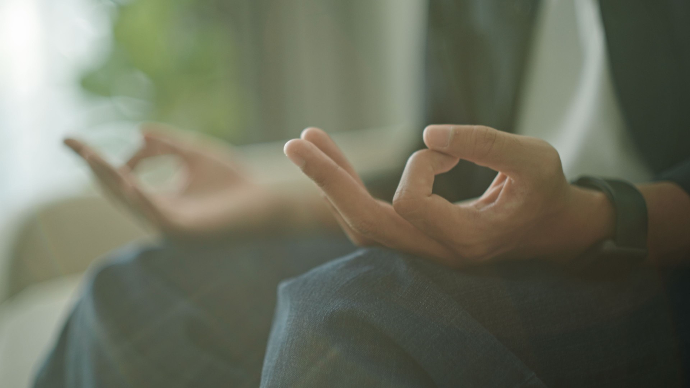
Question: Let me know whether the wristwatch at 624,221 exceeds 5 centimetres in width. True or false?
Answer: false

